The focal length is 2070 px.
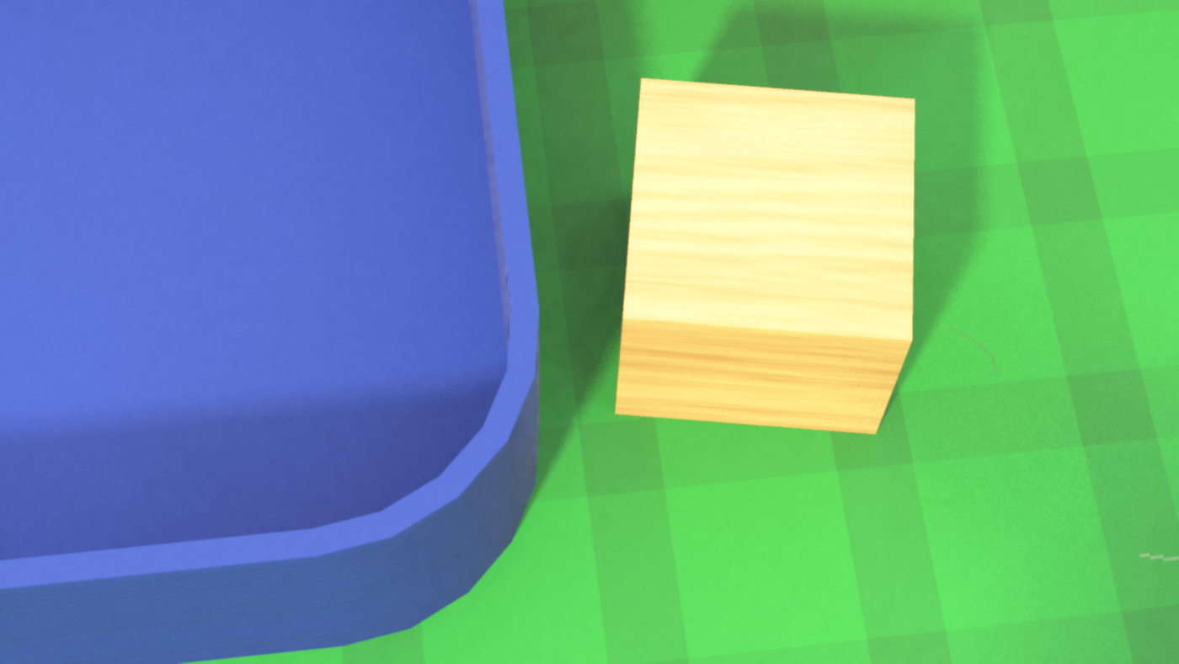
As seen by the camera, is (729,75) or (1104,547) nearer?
(1104,547)

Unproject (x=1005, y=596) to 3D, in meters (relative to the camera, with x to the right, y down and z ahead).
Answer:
(0.072, 0.046, 0.360)

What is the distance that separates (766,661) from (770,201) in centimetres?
7.9

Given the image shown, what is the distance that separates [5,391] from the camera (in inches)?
14.53

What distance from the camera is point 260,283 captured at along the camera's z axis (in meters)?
0.379

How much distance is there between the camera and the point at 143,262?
0.380m

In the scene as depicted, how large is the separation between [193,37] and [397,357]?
0.261 feet

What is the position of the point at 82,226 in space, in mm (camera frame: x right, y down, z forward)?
(-94, -20, 383)

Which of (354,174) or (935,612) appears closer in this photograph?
(935,612)

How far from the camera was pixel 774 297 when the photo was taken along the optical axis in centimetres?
33.8

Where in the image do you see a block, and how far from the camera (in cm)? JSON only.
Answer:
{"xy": [768, 256], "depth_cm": 34.2}

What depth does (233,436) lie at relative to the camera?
1.202ft

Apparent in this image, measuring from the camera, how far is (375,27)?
40.3cm

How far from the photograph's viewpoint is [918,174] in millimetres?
395

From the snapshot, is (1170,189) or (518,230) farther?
(1170,189)

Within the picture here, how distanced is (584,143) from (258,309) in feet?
0.230

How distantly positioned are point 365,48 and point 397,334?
0.202ft

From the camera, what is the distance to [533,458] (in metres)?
0.354
